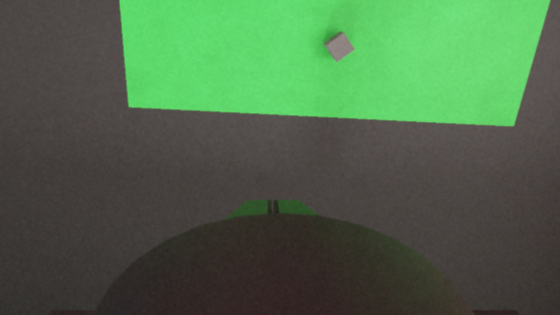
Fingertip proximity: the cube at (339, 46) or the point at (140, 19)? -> the cube at (339, 46)
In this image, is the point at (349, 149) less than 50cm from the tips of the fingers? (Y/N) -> Y
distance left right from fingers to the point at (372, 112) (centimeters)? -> right 14cm
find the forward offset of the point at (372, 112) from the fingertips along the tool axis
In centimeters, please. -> 31cm
